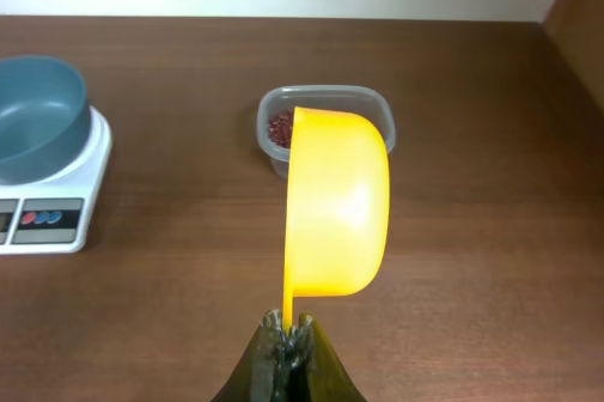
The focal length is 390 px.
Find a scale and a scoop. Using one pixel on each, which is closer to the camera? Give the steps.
Scale: pixel (17, 219), depth: about 43.1 cm
Scoop: pixel (339, 154), depth: about 10.8 cm
Depths: 10.8 < 43.1
Answer: scoop
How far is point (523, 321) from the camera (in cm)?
40.2
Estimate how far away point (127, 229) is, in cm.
44.9
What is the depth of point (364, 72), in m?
0.64
